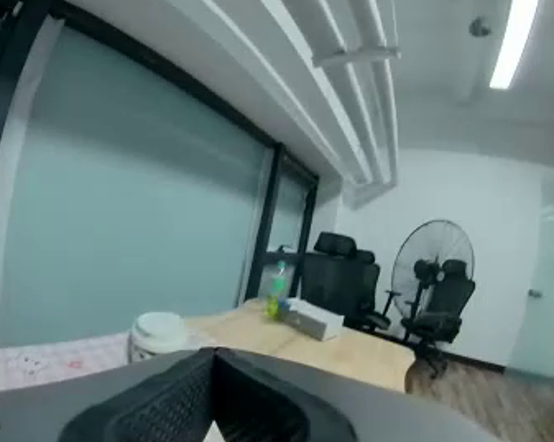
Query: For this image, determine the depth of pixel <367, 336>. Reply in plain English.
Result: Approximately 108.3 cm.
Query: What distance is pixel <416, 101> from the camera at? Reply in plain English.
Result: It's 307.0 cm away.
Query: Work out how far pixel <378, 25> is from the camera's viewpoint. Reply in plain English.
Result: 87.9 cm, roughly.
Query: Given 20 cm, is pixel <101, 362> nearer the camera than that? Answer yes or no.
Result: No
